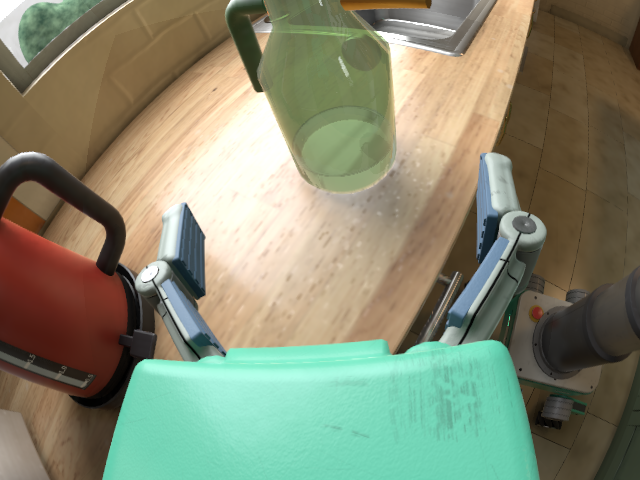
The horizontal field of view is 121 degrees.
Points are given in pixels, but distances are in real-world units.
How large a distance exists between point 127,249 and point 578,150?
2020 millimetres

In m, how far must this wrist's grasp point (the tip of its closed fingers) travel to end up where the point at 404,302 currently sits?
0.149

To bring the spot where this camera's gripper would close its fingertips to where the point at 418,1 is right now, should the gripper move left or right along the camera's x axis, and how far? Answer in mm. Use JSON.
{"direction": "right", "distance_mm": 51}

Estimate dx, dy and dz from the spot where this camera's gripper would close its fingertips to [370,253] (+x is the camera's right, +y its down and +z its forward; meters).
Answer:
(0.041, 0.031, 0.141)

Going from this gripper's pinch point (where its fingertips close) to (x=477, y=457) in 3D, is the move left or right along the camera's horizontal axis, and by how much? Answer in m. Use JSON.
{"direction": "right", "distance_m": 0.016}

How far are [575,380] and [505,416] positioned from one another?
34.18 inches

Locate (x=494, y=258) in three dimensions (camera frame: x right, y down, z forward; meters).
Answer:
(0.045, 0.005, 0.069)

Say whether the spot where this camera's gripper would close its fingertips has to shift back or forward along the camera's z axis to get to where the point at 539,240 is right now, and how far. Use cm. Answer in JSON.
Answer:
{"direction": "back", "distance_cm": 5.7}

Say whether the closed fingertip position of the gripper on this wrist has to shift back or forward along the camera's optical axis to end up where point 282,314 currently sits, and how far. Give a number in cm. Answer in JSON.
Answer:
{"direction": "forward", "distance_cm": 13.3}

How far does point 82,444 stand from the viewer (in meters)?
0.226

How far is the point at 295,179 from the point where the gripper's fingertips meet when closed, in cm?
20.8

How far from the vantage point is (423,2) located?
126mm

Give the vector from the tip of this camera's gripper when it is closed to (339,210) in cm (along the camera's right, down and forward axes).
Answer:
(1.5, -1.0, 16.9)

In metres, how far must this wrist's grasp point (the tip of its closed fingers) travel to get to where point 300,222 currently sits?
0.174

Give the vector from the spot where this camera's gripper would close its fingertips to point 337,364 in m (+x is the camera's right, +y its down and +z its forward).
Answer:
(-0.001, 0.038, -0.081)

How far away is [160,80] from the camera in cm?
51.9

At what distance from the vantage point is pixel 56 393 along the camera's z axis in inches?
10.39

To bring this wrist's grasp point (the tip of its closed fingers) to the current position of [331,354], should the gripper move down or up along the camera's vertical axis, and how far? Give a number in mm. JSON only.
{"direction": "down", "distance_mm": 39}

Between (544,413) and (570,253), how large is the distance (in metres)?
0.790

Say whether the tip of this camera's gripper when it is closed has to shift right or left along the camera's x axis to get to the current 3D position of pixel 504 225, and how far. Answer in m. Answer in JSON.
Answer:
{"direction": "right", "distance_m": 0.048}
